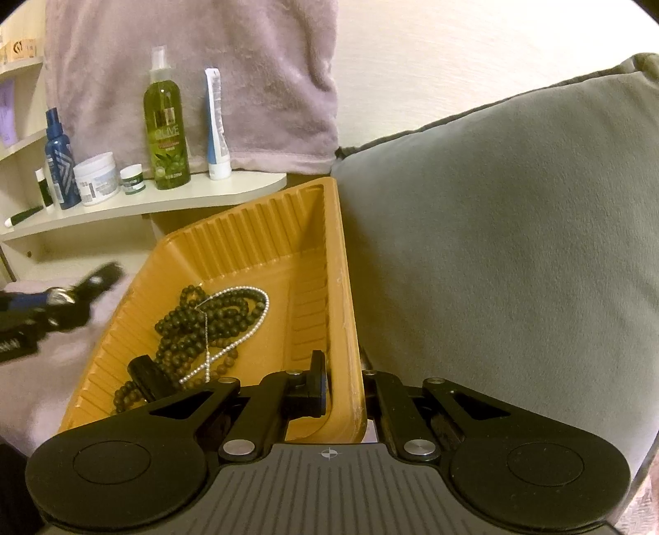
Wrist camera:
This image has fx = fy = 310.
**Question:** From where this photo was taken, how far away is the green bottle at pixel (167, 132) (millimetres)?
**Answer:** Maybe 276 mm.

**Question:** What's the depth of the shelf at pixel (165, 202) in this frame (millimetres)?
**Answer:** Maybe 293 mm.

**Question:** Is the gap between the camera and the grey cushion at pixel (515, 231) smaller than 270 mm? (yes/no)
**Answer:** Yes.

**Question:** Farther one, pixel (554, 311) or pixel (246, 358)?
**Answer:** My answer is pixel (246, 358).

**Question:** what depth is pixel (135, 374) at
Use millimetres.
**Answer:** It's about 157 mm away.

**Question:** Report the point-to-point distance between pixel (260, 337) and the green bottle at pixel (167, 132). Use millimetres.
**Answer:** It's about 251 mm.

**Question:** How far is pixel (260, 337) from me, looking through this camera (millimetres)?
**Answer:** Roughly 235 mm from the viewpoint.

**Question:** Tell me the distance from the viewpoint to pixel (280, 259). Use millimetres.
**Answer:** Depth: 314 mm.

